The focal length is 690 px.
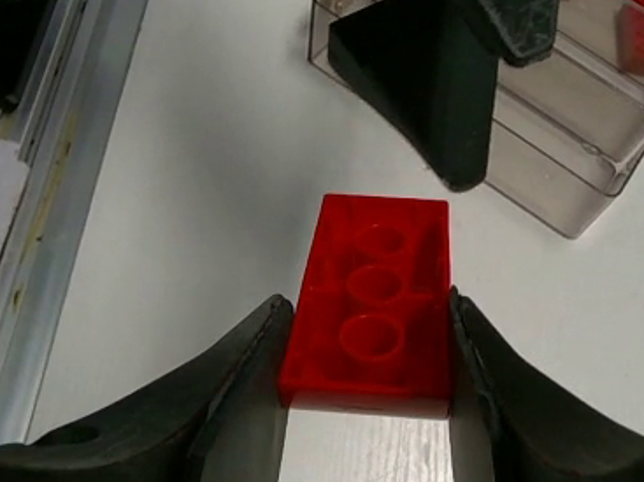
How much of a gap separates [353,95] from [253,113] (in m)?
0.071

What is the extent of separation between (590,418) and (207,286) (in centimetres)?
34.5

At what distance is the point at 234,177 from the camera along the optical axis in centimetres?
44.5

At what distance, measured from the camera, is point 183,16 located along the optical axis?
1.640 ft

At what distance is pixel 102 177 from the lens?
0.439 m

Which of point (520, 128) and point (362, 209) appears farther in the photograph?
point (520, 128)

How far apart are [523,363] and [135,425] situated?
5.6 cm

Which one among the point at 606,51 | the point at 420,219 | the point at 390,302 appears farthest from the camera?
the point at 606,51

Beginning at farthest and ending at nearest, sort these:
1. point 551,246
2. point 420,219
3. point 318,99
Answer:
point 318,99 → point 551,246 → point 420,219

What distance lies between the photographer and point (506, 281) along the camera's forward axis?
428 mm

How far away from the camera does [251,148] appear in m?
0.456

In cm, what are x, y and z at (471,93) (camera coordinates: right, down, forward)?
(4.8, -4.8, 21.8)

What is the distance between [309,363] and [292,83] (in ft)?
1.241

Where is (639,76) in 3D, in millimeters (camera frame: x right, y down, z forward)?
(245, -128, 506)

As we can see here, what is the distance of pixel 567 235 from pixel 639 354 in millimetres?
89

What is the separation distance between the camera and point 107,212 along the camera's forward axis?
1.408 feet

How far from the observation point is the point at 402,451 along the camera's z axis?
37.8 cm

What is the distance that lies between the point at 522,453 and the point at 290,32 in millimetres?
468

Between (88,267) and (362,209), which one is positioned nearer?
(362,209)

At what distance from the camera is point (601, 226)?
451 mm

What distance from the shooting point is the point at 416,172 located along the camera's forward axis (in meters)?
0.458

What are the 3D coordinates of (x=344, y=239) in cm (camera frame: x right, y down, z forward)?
(0.6, 0.0, 15.8)

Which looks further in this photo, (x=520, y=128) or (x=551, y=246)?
(x=520, y=128)
